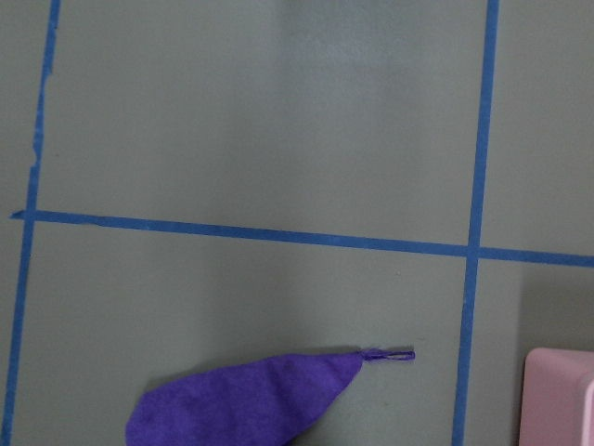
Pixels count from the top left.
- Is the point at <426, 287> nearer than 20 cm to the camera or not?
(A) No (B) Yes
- A
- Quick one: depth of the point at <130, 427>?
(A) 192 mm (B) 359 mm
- B
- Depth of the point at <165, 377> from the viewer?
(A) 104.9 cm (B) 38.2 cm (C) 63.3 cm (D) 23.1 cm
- B
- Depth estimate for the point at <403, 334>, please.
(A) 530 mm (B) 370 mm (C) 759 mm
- B
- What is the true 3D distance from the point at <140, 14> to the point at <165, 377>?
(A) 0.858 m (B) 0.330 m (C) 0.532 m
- B
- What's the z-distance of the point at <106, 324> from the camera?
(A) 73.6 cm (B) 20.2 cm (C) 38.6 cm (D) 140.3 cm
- C
